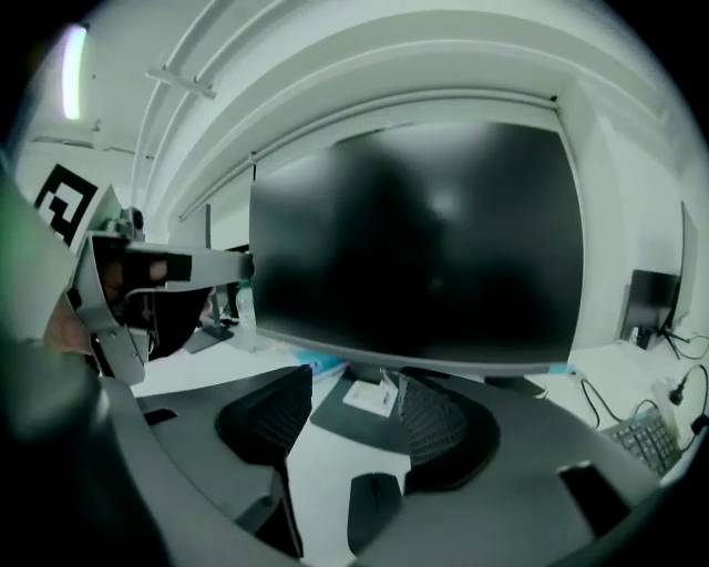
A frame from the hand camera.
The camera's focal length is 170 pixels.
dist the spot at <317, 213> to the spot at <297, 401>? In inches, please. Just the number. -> 8.9
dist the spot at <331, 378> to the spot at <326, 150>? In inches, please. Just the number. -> 17.1
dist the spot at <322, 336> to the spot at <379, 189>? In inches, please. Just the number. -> 8.7
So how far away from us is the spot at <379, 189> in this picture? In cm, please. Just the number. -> 19.2
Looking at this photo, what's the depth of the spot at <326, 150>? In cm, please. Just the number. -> 21.3
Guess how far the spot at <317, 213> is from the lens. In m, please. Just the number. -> 0.229
